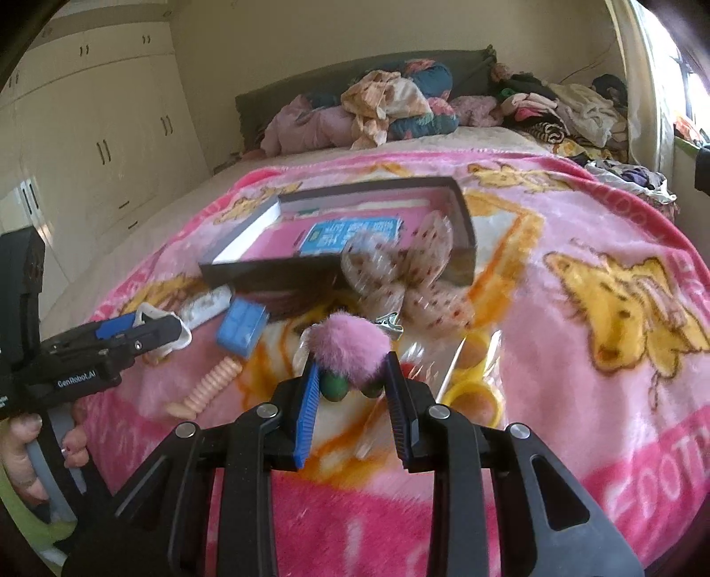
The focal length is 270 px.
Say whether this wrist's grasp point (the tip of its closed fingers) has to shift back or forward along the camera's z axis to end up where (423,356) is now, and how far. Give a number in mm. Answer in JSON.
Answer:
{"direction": "forward", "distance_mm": 44}

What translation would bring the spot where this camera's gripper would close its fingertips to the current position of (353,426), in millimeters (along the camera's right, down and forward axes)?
(-1, 46, 23)

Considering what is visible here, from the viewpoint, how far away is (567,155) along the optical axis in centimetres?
98.4

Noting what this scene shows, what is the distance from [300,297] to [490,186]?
38.0 centimetres

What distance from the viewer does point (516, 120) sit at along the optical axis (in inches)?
44.79

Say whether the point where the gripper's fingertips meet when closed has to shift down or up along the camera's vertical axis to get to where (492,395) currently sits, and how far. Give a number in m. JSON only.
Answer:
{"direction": "down", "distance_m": 0.022}

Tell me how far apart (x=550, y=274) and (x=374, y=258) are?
0.541 ft

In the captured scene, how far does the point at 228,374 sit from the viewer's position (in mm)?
189

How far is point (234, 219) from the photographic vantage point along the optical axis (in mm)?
526

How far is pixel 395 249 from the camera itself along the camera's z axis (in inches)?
7.98

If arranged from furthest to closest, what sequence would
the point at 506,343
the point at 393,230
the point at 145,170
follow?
the point at 145,170, the point at 393,230, the point at 506,343

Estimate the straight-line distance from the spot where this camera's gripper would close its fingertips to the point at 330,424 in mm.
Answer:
55

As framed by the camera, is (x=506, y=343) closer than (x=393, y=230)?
Yes

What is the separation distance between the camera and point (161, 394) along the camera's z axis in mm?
192

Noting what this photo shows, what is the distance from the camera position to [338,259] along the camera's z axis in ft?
0.765

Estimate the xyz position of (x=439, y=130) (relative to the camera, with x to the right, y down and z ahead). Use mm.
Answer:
(397, -732, 1032)

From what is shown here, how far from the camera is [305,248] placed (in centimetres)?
33.3

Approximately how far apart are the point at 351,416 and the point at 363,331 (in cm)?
7.7

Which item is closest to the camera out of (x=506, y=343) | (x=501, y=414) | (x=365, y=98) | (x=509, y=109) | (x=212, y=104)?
(x=501, y=414)

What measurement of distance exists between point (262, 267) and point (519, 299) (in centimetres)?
23.8

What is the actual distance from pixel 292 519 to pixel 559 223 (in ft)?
1.323

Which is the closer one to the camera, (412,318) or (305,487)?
(305,487)

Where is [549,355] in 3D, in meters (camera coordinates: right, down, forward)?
(0.133, 0.043, 0.145)

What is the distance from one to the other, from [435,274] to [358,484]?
0.488ft

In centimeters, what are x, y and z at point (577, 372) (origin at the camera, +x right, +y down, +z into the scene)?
(14.9, 5.3, 12.8)

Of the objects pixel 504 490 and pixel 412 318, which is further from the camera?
pixel 412 318

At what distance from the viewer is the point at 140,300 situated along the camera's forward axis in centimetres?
33.4
